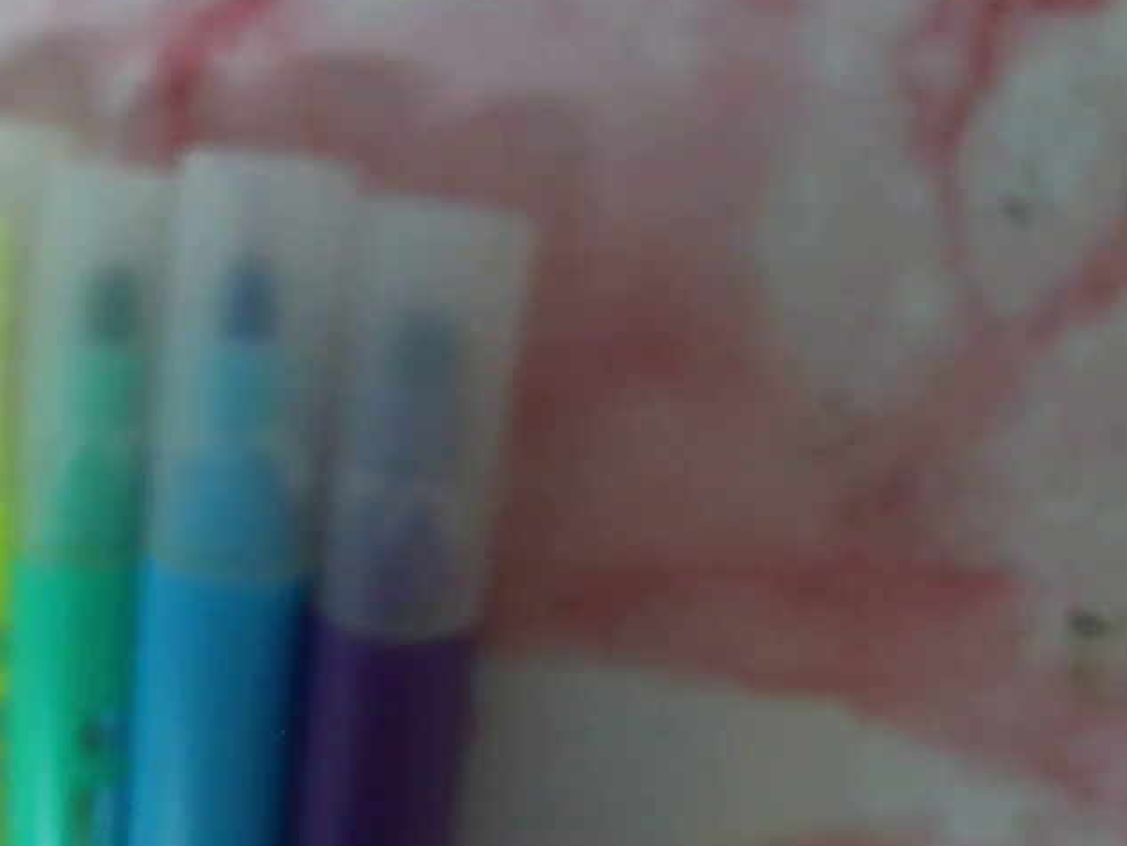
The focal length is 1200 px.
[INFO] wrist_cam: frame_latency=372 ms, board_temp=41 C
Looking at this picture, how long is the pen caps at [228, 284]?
I'd guess 3.7cm.
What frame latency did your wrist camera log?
The logged frame latency was 372 ms.
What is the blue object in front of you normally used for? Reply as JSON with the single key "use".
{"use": "drawing, colouring or writing"}
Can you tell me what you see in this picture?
A blurry close-up shows a row of coloured felt-tip pens with translucent caps lying on a surface patterned in red and pale grey.
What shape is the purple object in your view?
It is long and roughly cylindrical.
